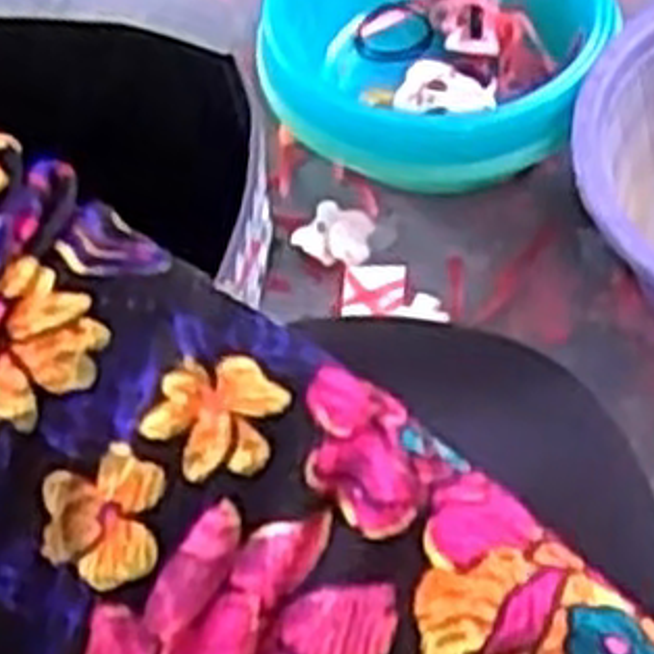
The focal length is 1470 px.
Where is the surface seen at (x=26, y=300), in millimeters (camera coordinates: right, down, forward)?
(-54, -5, 271)

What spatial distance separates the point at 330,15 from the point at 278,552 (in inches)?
34.23

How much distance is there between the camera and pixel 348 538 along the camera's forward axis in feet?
0.789

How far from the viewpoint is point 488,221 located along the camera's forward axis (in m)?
1.017

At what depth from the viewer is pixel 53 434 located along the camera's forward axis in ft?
0.852

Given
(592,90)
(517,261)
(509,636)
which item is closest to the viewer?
(509,636)

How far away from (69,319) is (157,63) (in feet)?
2.095

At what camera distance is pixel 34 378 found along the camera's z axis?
26.4cm

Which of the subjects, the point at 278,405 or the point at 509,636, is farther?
the point at 278,405

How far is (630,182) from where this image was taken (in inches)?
37.46

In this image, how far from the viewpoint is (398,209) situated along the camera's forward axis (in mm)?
1022

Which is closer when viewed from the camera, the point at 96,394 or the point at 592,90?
the point at 96,394

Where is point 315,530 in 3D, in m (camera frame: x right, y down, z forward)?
(-0.002, 0.033, 0.242)

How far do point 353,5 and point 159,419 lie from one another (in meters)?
0.843

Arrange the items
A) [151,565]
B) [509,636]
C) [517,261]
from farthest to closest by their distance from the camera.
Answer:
[517,261]
[151,565]
[509,636]

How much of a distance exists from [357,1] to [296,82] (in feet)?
0.449

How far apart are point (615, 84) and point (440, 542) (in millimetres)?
708

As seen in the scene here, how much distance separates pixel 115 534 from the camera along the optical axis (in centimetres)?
25.0

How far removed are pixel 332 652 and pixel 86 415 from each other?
62 mm

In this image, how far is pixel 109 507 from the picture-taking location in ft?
0.825

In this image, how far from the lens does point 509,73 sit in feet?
3.352

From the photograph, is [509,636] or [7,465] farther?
[7,465]

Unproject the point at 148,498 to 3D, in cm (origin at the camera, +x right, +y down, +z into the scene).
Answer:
(-3.0, 2.9, 25.2)
